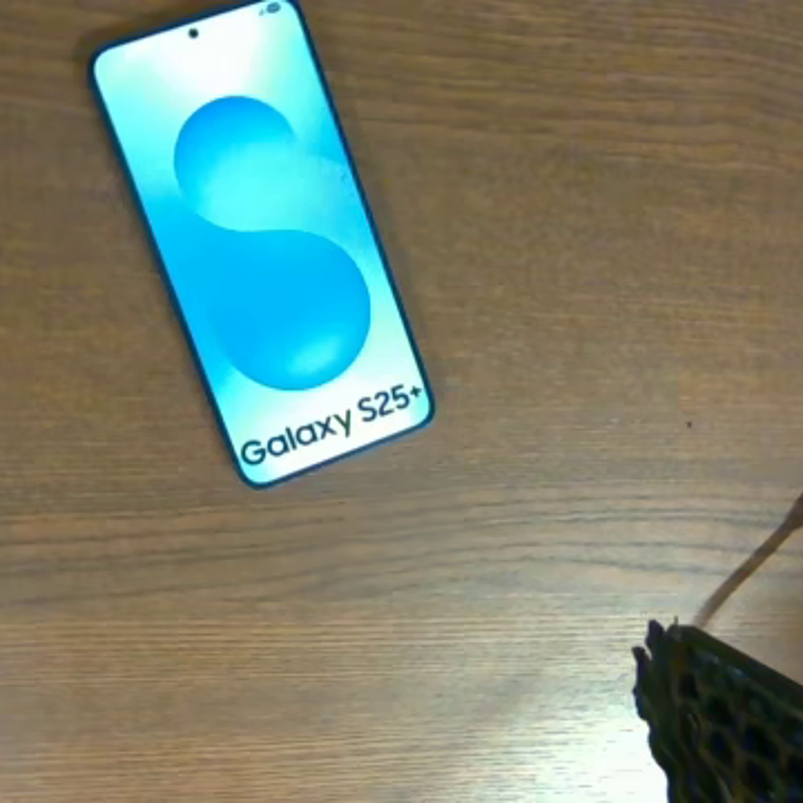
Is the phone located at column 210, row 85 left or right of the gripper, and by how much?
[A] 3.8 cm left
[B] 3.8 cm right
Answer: A
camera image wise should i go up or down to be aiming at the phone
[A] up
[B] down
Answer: A
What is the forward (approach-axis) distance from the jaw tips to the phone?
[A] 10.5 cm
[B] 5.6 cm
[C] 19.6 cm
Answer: C
